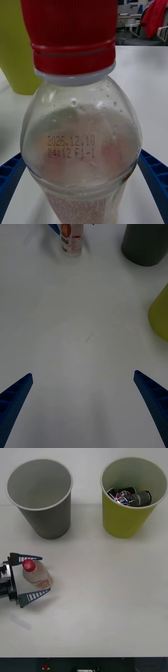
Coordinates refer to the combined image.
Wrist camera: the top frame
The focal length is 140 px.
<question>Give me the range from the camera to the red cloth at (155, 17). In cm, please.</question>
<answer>227.6 cm</answer>
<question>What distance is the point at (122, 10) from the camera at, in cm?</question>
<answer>374.7 cm</answer>
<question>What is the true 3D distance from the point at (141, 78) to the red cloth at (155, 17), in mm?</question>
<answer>2585 mm</answer>
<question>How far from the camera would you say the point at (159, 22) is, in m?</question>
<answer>2.267 m</answer>
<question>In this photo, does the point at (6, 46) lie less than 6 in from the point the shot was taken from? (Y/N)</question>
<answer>N</answer>
